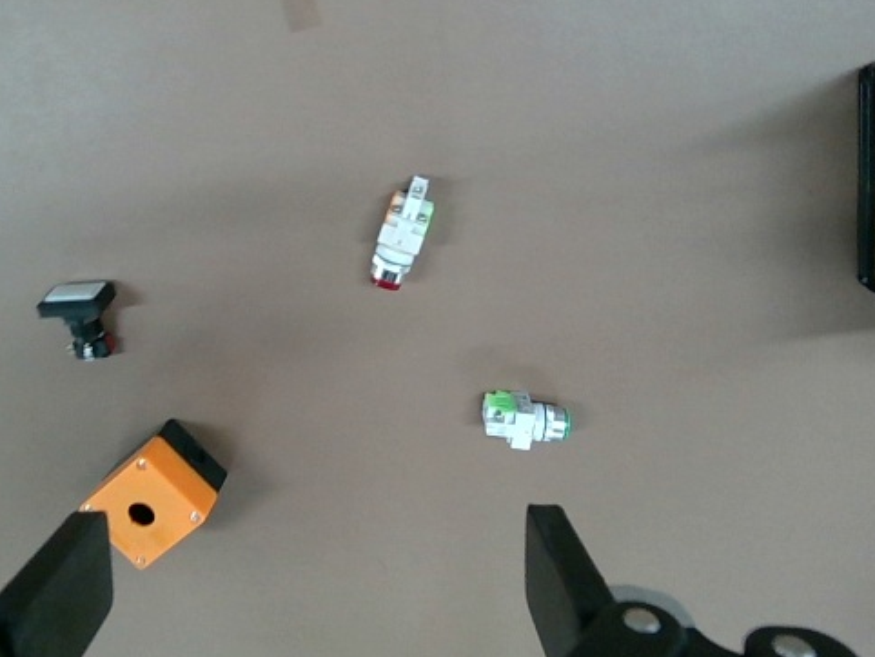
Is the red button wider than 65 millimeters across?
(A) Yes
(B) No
(B) No
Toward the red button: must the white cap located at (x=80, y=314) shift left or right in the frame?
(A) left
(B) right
(B) right
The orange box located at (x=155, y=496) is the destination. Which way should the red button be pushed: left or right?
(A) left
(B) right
(A) left
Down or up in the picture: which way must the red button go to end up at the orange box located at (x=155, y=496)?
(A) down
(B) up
(A) down
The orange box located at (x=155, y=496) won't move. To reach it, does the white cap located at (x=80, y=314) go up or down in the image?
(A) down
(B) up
(A) down
